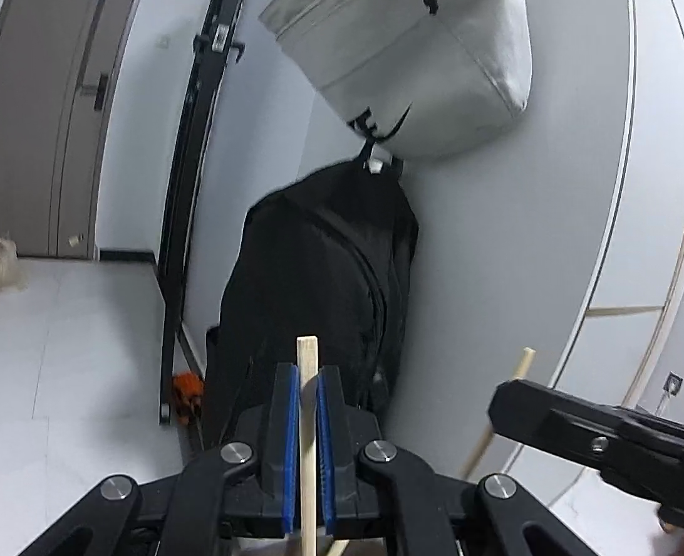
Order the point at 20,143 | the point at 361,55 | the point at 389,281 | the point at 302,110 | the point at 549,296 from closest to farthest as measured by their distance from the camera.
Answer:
the point at 361,55 → the point at 549,296 → the point at 389,281 → the point at 302,110 → the point at 20,143

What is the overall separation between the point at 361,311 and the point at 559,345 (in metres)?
0.175

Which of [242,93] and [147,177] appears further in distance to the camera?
[147,177]

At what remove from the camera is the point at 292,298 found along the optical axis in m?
0.362

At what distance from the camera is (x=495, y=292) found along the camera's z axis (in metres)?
0.343

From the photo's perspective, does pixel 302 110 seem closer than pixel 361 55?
No

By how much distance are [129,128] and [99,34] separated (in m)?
0.615

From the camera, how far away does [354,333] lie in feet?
1.077

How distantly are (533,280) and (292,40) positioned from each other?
0.283 metres

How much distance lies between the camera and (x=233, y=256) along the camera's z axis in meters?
0.956

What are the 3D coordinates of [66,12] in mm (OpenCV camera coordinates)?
(-1458, -1490, 1326)

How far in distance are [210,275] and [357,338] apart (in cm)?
87.1

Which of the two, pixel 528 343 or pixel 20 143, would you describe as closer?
pixel 528 343

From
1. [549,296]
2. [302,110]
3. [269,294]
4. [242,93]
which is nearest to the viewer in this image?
[549,296]

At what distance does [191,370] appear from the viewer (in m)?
1.136

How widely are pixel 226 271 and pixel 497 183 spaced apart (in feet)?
2.617

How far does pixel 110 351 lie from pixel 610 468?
1.410 m

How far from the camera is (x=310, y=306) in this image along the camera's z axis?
13.44 inches

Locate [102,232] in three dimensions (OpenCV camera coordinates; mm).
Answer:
(-1383, -270, 1924)

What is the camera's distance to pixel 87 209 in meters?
1.827

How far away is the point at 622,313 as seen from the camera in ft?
1.354

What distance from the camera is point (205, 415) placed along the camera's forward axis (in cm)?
54.3

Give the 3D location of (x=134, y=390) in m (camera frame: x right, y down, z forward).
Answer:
(-0.623, 0.343, 1.014)
